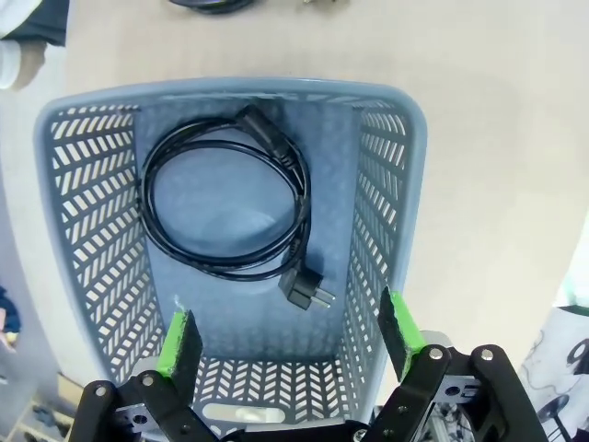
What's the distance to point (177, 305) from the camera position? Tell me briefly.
Roughly 34.2 centimeters from the viewpoint.
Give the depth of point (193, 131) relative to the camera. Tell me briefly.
Estimated at 26.7 centimeters.
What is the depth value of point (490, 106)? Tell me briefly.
25.8 centimeters from the camera.
